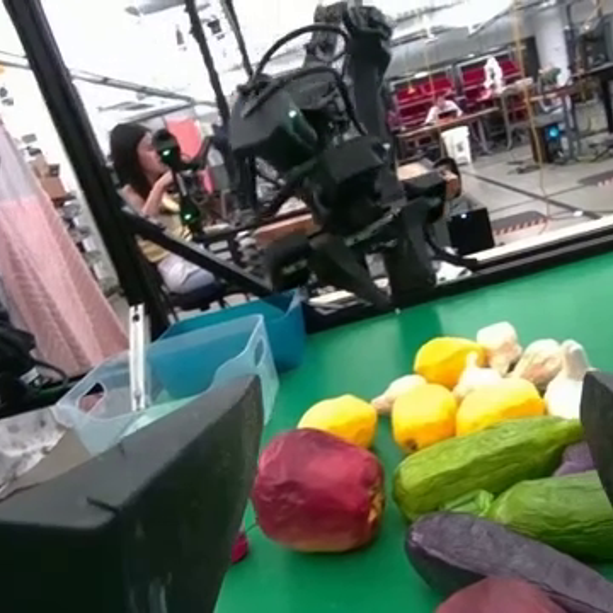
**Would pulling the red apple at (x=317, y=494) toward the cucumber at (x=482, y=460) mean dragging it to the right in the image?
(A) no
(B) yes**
B

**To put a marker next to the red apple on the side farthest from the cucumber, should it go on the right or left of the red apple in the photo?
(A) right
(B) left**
B

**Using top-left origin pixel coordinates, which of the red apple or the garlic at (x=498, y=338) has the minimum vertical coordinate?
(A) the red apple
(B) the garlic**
B

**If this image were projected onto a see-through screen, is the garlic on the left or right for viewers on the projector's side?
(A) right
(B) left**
A

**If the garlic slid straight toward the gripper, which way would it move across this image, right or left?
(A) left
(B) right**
A

